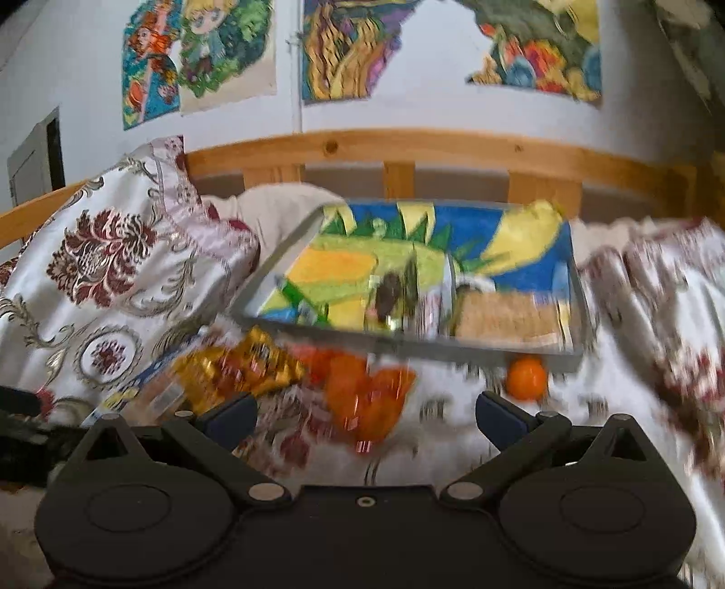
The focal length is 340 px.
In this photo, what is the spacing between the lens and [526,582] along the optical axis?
3.3 cm

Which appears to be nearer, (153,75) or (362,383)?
(362,383)

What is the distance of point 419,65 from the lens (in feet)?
1.457

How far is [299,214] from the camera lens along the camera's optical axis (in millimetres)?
506

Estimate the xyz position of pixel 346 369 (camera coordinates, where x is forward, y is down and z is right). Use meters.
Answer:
(0.231, 0.039, -0.014)

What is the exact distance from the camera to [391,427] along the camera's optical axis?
0.724 feet

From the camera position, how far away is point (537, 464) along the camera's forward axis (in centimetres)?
6.5

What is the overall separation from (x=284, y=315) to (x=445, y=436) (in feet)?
0.754

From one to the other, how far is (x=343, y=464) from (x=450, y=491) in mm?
170

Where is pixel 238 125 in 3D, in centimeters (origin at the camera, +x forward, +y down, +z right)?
(57.1, -37.5, -26.0)

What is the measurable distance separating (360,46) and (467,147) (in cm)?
26.6

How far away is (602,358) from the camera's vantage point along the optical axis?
0.249 m

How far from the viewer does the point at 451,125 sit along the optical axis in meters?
0.483

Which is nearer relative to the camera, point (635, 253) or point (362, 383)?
point (362, 383)

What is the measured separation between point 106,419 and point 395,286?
0.321 m

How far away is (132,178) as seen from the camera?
41.9cm

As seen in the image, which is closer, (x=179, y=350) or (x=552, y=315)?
(x=552, y=315)

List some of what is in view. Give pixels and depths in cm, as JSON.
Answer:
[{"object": "orange bag", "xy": [367, 399], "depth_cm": 21.4}, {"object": "box", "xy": [408, 338], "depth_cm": 27.7}]
